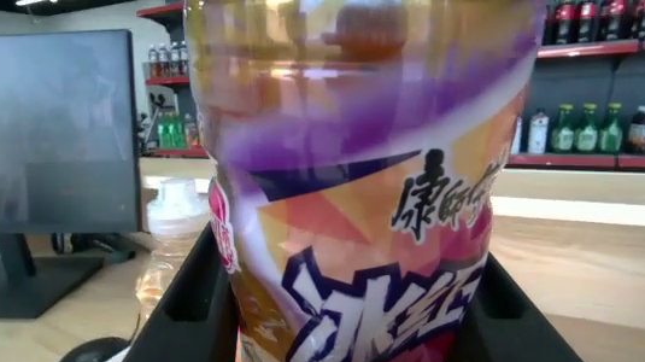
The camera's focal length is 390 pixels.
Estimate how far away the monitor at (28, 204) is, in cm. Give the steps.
Real span: about 38.4 cm
Endpoints: (27, 35), (30, 316)
Apparent span = sqrt((30 - 27)^2 + (316 - 35)^2) = 281 px
Depth = focal length * real span / apparent span = 390 * 38.4 / 281 = 53.3 cm
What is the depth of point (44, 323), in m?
0.515
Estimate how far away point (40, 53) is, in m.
0.530
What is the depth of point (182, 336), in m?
0.075
